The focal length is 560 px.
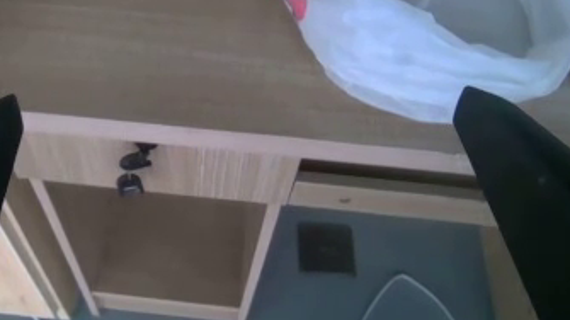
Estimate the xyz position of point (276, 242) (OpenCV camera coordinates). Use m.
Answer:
(-0.020, 0.170, 1.184)

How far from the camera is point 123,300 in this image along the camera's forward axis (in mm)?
980

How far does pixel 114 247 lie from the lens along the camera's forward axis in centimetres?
98.0

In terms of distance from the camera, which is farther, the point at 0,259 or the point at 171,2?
the point at 0,259

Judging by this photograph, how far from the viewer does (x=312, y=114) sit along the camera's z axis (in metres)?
0.499

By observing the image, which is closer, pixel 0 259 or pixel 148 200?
pixel 0 259

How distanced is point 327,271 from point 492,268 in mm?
316

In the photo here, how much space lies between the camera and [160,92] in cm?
48.6

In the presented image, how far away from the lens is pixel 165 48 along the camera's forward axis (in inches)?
20.21

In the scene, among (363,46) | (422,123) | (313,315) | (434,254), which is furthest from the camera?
(434,254)

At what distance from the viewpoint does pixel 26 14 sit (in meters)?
0.509

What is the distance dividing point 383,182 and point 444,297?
68.1cm

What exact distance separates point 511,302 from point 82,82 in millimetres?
914

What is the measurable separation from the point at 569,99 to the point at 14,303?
2.712 ft

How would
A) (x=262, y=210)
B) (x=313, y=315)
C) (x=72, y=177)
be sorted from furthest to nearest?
(x=313, y=315), (x=262, y=210), (x=72, y=177)

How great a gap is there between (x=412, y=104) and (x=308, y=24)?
108 millimetres

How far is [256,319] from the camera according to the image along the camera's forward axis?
1.100 metres

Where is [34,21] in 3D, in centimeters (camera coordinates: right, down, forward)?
(-23.7, -13.2, 50.6)

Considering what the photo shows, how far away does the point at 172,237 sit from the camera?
1011mm

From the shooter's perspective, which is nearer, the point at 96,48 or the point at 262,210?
the point at 96,48

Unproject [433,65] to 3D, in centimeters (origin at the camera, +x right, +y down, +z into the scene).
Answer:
(11.4, -7.4, 46.9)

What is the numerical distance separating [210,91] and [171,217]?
1.888ft

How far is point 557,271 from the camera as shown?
4.09 inches
